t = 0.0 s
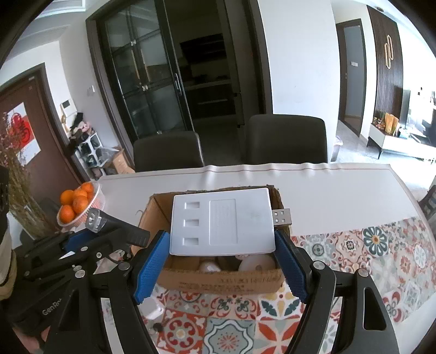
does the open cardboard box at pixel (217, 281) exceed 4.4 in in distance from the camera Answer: Yes
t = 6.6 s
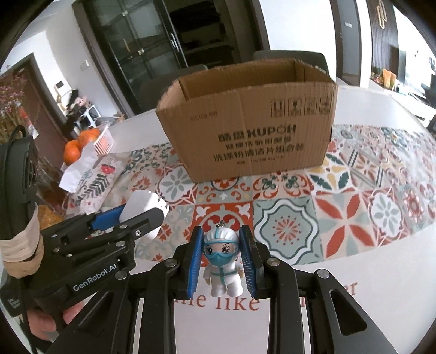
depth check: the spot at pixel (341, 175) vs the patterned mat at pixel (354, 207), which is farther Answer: The spot at pixel (341, 175)
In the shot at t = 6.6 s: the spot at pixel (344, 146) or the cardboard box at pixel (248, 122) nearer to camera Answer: The cardboard box at pixel (248, 122)
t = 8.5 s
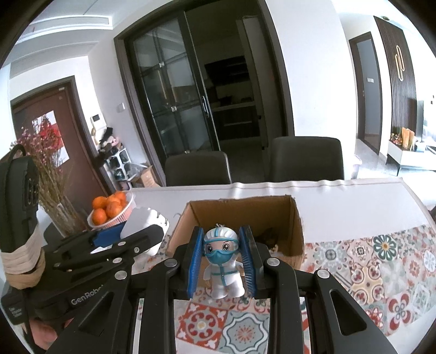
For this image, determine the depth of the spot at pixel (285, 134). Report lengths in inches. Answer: 56.2 in
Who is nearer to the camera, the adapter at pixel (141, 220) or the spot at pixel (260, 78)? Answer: The adapter at pixel (141, 220)
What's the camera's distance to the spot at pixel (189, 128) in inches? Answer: 64.2 in
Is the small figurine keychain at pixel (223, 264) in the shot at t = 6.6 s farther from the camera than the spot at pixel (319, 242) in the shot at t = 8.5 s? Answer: No
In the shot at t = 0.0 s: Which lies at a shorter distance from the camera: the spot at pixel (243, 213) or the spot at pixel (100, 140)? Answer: The spot at pixel (243, 213)
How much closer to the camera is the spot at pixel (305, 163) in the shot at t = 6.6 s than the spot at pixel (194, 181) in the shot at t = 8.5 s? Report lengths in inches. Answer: 22.1 in
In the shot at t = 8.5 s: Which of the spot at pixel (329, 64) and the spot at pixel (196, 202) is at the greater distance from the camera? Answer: The spot at pixel (329, 64)
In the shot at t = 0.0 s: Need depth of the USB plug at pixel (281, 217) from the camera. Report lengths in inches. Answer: 4.5 in
